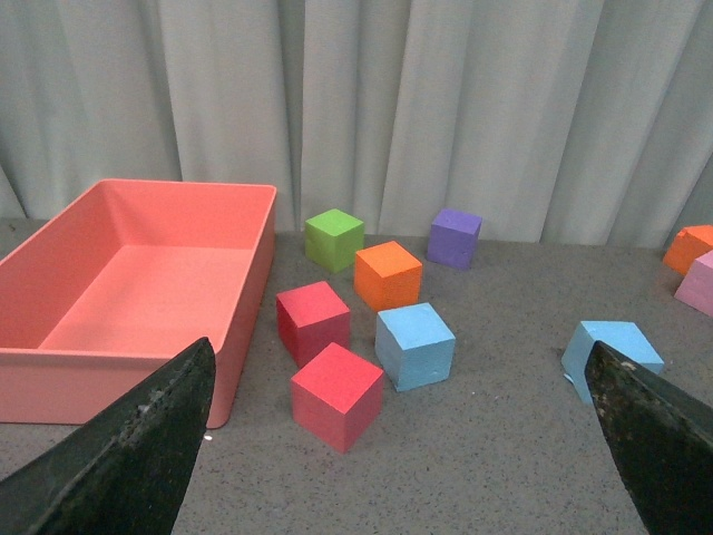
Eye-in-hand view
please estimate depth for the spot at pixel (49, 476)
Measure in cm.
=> 6.1
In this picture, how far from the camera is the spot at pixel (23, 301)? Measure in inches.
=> 18.0
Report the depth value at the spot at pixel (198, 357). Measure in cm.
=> 9.1
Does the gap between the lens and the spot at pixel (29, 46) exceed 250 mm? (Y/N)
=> Y
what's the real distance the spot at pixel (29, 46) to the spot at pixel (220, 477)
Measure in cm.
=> 61.3
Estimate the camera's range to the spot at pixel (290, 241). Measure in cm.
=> 69.7
